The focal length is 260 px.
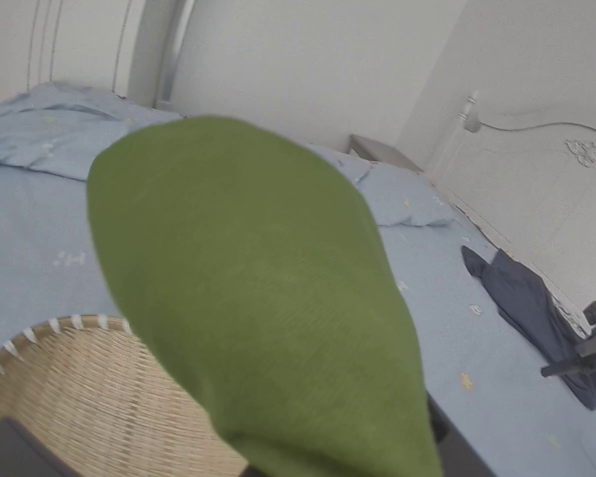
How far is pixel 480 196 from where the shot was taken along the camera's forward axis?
103.5cm

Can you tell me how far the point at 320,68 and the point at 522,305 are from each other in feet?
5.020

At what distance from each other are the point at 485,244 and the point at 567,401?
0.700m

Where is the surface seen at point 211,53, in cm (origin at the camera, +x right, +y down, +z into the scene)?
(-50.5, -94.6, 117.7)

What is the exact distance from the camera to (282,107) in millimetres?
1443

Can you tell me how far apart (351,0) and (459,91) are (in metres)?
0.840

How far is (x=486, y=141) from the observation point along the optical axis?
0.991 m

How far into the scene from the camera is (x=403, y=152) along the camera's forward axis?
169.1cm

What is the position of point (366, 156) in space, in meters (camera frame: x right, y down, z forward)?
(0.390, -0.481, 1.426)

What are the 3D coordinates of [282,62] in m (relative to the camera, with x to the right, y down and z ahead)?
(-0.131, -0.970, 1.275)

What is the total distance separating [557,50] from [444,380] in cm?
144.8

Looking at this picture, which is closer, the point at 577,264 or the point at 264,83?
the point at 577,264

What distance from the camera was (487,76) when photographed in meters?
0.986

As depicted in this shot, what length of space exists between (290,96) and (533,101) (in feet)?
4.299

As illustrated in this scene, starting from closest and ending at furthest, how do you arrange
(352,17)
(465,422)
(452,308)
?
(465,422), (452,308), (352,17)

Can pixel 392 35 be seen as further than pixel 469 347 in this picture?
Yes

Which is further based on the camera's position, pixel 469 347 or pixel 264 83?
pixel 264 83

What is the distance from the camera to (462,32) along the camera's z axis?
1122 millimetres

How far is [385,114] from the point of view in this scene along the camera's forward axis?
5.214 ft

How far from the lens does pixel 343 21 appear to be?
115.5 cm

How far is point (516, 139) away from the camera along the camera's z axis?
834mm

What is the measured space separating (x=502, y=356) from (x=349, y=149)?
1.563 meters

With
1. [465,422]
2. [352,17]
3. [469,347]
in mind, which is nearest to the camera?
[465,422]
